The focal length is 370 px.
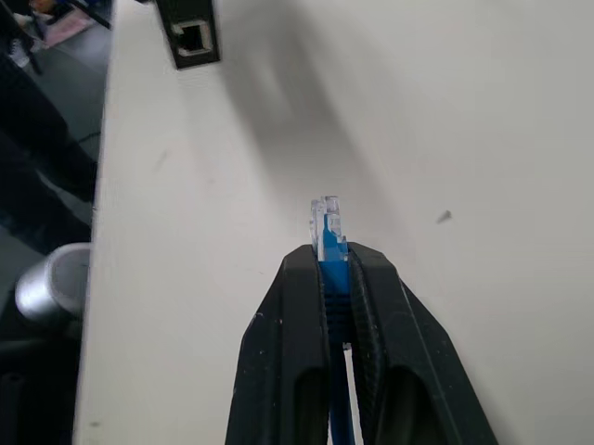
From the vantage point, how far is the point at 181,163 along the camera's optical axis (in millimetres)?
199

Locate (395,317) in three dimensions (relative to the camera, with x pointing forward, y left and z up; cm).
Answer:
(6.6, -1.9, -1.7)

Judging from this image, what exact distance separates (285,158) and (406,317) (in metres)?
0.13

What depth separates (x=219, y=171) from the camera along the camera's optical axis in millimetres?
188

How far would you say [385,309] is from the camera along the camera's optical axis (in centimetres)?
6.8

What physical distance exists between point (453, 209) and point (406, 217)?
18 millimetres

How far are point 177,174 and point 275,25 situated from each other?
0.386 feet

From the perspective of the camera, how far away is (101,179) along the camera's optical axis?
21.5cm

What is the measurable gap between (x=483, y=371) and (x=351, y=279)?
0.06 metres

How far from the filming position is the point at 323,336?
0.208ft

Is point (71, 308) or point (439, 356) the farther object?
point (71, 308)

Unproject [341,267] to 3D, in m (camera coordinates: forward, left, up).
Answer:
(0.086, -0.011, -0.011)

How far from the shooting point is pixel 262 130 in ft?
0.63

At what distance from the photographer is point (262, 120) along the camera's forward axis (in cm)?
19.7

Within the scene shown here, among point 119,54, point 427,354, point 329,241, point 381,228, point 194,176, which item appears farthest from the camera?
point 119,54

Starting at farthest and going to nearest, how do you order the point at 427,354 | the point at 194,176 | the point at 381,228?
the point at 194,176
the point at 381,228
the point at 427,354

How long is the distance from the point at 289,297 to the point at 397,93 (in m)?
0.14

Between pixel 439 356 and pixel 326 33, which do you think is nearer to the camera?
pixel 439 356

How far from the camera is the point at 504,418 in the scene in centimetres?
10.4

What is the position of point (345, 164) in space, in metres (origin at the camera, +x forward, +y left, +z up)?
(0.168, -0.024, 0.027)

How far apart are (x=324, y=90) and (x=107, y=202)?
134 millimetres

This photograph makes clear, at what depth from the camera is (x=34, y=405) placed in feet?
0.83
